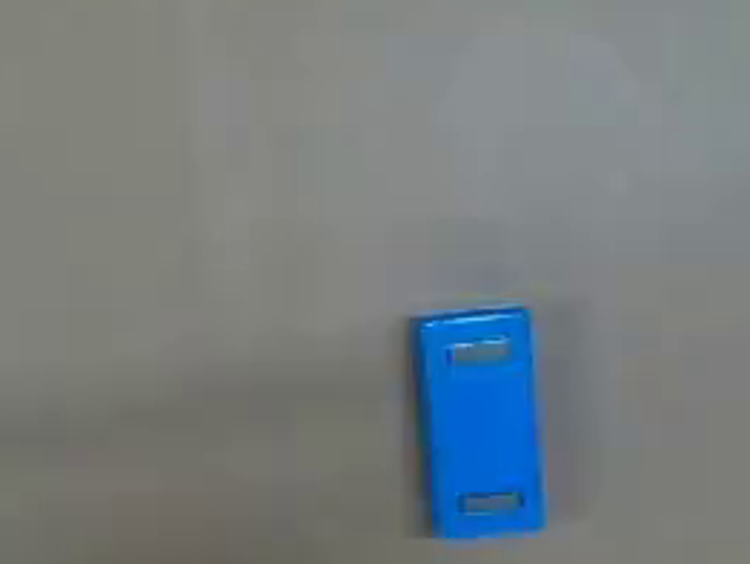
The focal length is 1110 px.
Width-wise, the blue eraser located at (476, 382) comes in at 5.2 cm.
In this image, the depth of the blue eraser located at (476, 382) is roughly 51.7 cm.
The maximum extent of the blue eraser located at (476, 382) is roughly 10.7 cm.
